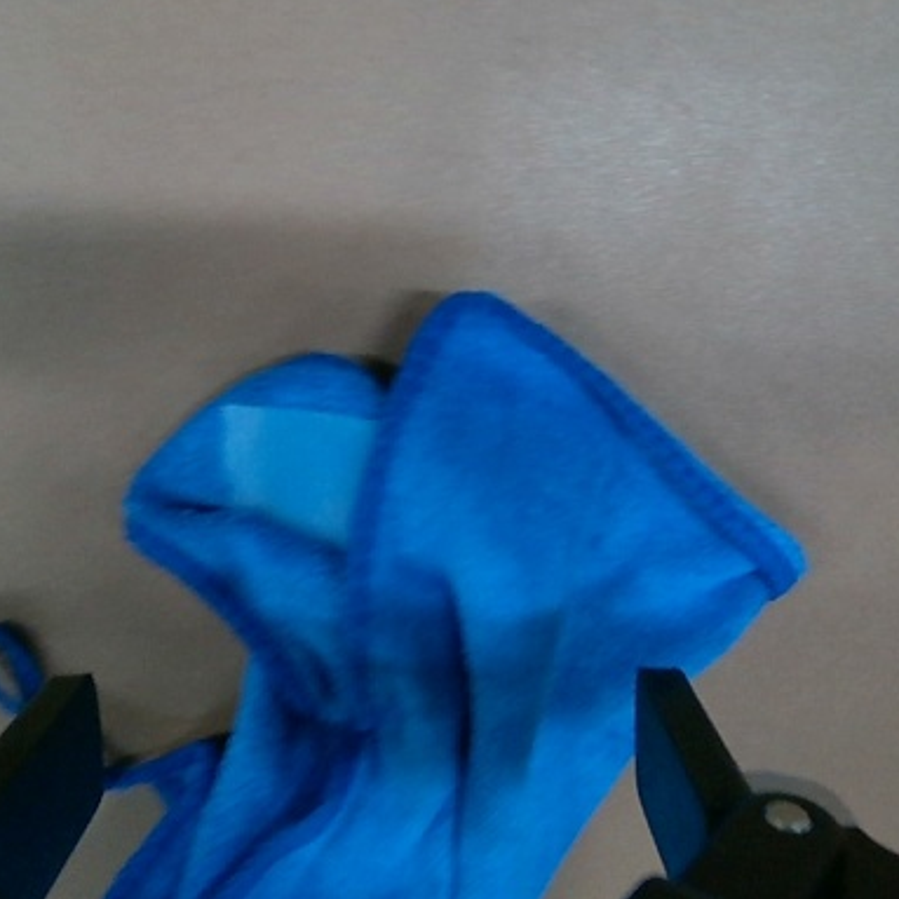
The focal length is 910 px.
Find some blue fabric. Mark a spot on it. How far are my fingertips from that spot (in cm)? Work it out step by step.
Where the fingertips would meet: pixel (368, 688), depth ≈ 16.4 cm
Blue fabric: pixel (451, 555), depth ≈ 17.5 cm
Ahead = object depth - fingertip depth = 17.5 - 16.4 = 1.1 cm
Right of the fingertips ≈ 1.5 cm
Down from the fingertips ≈ -2.2 cm
Distance = sqrt(ahead^2 + right^2 + down^2) = sqrt(1.1^2 + 1.5^2 + (-2.2)^2) = 2.9 cm
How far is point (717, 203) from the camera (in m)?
0.185
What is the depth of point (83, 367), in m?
0.188
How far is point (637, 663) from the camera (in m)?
0.182
